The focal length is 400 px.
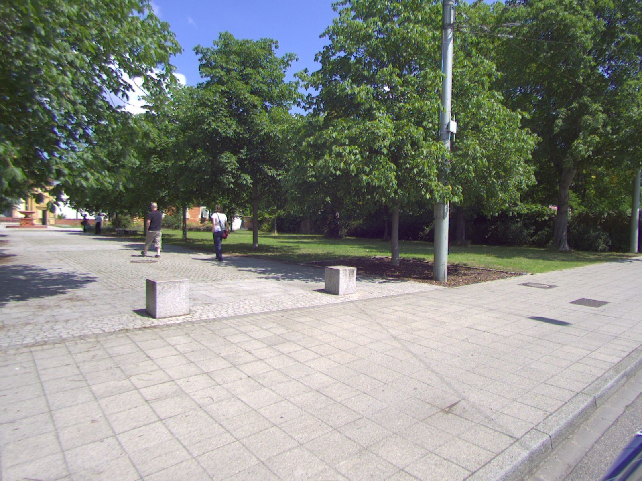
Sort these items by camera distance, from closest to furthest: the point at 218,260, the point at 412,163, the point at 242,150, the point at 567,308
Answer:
the point at 567,308, the point at 412,163, the point at 218,260, the point at 242,150

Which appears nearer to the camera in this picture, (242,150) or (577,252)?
(242,150)

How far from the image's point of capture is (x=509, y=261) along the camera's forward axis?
1420 centimetres

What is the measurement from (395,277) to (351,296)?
296cm

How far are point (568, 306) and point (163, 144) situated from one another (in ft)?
69.5

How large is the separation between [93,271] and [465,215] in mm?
20626

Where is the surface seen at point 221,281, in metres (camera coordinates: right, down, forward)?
(-2.20, 0.88, 8.88)

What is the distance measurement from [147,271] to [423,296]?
22.6ft

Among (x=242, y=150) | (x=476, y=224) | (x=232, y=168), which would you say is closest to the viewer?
(x=242, y=150)

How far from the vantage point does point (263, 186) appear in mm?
18007

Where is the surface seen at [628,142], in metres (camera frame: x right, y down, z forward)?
(12.17, -3.75, 15.45)

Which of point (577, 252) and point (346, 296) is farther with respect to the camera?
point (577, 252)

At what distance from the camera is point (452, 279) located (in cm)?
1040

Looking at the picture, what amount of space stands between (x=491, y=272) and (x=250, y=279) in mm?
7398

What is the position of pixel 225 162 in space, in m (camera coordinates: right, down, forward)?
(-3.57, -2.84, 15.02)

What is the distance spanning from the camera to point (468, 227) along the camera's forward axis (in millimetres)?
28157

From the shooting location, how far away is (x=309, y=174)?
425 inches

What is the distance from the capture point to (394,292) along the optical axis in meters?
8.20

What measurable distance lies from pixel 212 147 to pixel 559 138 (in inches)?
640

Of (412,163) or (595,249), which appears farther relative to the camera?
(595,249)

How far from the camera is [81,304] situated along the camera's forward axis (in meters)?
6.36

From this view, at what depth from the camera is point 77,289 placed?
7.64m

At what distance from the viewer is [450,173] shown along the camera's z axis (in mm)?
9887
